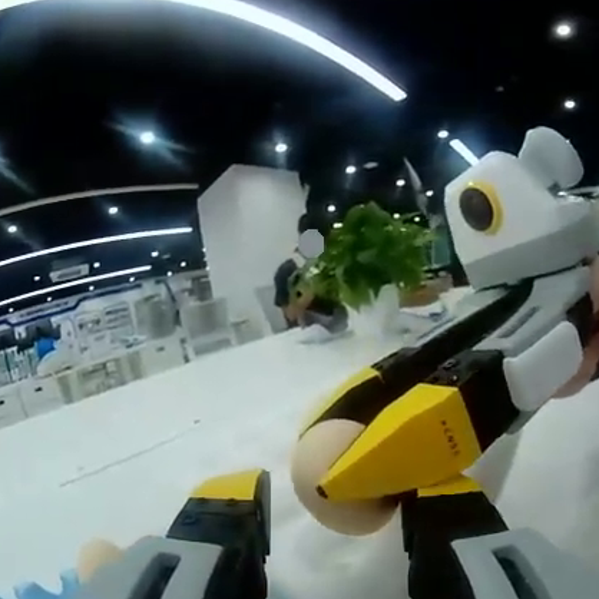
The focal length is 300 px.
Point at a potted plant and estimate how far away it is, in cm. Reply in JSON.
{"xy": [371, 261], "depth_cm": 67.0}
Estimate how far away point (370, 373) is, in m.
0.139
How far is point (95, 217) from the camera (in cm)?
330.6
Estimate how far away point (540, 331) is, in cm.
8.5
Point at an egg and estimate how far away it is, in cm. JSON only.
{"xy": [321, 444], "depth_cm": 9.8}
